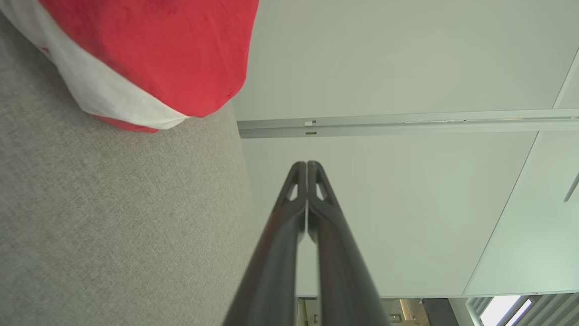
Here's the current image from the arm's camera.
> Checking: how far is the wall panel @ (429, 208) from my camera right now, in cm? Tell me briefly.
About 91.6 cm.
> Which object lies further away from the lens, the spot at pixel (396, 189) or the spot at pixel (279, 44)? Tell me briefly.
The spot at pixel (396, 189), I'd say.
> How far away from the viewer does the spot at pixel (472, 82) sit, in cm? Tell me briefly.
65.2 cm.
